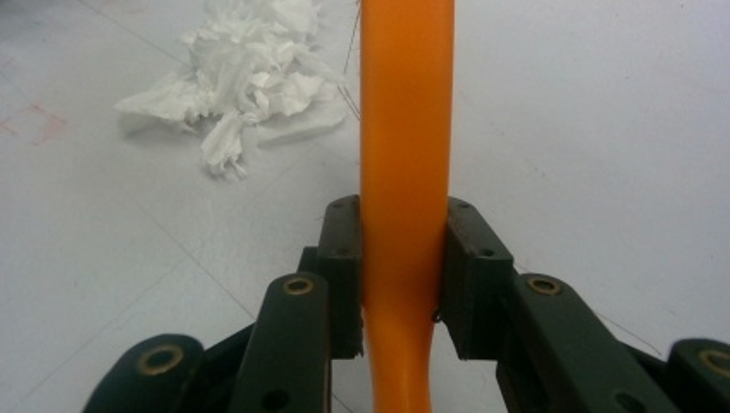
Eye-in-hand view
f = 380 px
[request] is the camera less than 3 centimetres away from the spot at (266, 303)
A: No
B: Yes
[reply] A
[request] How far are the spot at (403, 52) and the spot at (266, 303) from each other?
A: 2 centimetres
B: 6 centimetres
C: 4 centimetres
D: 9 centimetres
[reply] B
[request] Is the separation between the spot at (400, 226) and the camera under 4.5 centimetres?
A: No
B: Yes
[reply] A
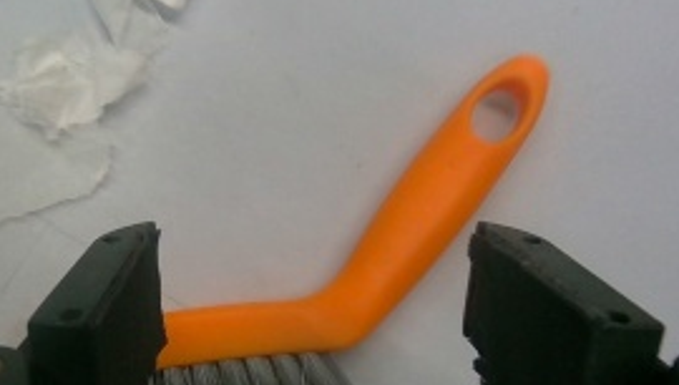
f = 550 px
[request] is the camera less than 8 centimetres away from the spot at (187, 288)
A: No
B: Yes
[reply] A
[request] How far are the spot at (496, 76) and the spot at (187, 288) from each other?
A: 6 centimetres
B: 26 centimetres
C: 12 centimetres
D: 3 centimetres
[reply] C
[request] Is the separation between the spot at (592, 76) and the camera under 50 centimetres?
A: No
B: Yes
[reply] B
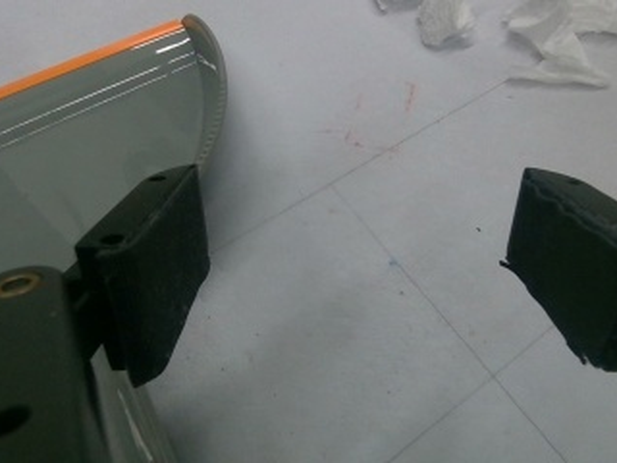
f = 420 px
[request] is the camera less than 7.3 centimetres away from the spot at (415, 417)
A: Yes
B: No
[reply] B
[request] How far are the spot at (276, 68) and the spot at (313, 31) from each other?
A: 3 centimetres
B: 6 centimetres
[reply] A
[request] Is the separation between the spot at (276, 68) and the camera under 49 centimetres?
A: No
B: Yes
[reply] B
